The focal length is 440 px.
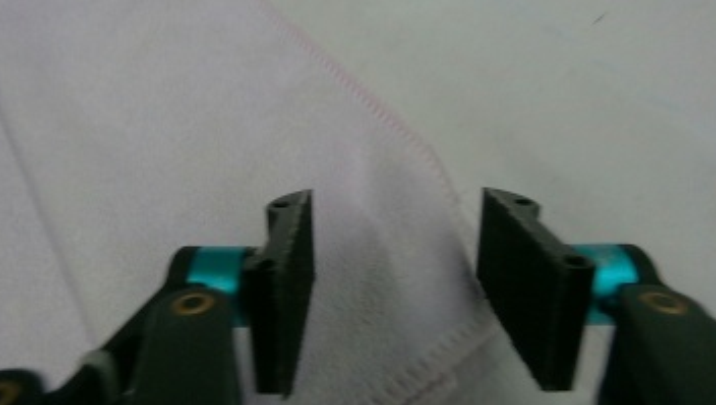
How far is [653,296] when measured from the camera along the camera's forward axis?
68 millimetres

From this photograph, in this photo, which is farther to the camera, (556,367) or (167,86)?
(167,86)

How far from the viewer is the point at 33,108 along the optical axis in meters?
0.177

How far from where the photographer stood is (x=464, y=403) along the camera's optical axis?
88mm

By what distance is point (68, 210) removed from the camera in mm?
153

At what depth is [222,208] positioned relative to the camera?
0.442 feet

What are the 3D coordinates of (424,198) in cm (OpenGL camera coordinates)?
(1.6, 0.1, -11.0)

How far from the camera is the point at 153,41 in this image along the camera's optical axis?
0.582 feet

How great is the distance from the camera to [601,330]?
0.087 metres

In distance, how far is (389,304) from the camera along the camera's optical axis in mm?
98

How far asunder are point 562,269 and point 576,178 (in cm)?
5.8

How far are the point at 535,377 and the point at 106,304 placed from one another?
0.114 m

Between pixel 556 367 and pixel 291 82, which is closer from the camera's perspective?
pixel 556 367

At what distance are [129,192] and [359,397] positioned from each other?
0.341 feet

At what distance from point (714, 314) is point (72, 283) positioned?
179 mm

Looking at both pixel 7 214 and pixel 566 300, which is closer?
pixel 566 300

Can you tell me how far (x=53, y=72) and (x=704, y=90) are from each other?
0.757 ft

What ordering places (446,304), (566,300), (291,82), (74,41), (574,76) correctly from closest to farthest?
(566,300)
(446,304)
(574,76)
(291,82)
(74,41)

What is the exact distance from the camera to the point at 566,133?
122 millimetres

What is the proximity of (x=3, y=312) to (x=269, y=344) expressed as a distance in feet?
0.419

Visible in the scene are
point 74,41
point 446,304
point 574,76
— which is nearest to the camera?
point 446,304

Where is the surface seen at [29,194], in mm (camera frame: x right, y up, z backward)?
(-122, 3, -161)

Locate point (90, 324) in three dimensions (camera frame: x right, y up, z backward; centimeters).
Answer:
(-7.8, -3.5, -12.6)
